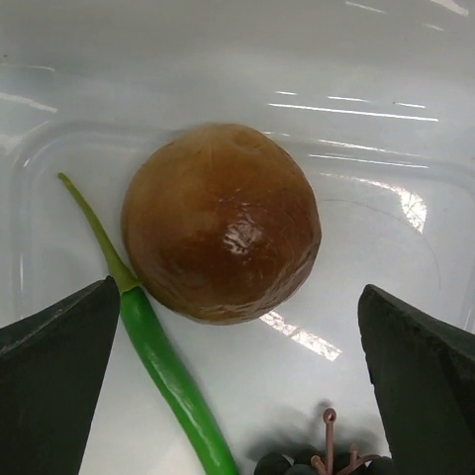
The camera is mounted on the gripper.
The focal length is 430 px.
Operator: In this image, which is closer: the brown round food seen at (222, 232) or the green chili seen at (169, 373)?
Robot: brown round food
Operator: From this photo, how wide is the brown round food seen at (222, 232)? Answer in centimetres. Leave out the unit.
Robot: 7.1
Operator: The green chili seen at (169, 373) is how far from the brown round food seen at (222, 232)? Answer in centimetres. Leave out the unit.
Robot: 7.4
